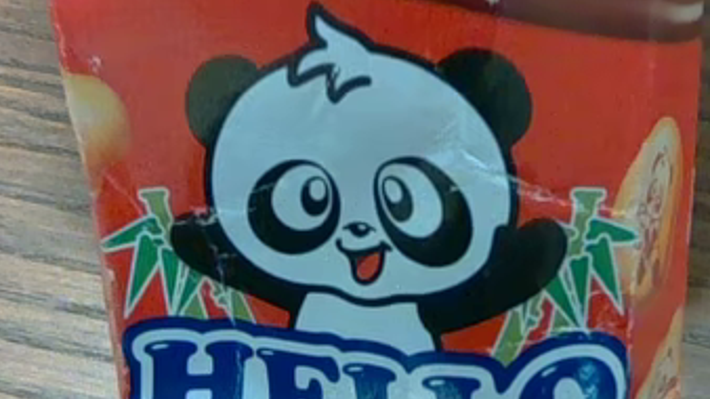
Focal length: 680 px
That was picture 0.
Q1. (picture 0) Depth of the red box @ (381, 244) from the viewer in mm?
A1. 66mm.

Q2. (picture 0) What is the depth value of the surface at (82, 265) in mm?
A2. 122mm.

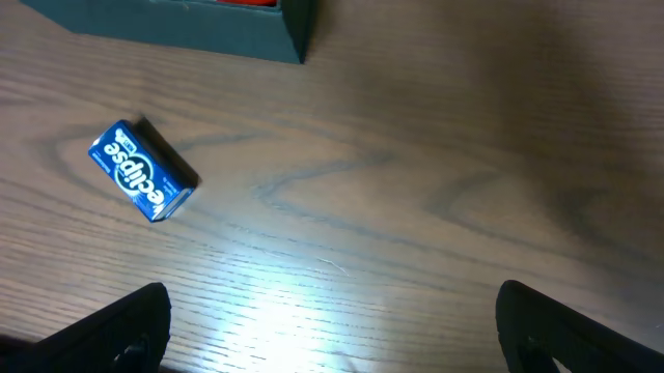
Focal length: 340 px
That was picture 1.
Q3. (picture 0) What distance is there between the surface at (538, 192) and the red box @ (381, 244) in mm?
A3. 16mm.

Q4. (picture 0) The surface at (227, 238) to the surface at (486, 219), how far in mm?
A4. 26mm.

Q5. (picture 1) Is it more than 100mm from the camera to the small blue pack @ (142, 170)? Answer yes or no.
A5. Yes.

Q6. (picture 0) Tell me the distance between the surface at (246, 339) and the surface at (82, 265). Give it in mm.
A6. 61mm.

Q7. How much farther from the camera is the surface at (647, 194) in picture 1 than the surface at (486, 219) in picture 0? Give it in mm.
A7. 187mm.

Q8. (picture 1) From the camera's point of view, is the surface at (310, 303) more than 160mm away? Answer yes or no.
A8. Yes.

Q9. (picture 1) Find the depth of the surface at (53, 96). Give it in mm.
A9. 285mm.

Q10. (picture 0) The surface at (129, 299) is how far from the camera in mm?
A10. 74mm.

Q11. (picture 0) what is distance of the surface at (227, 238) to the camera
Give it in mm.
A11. 70mm.

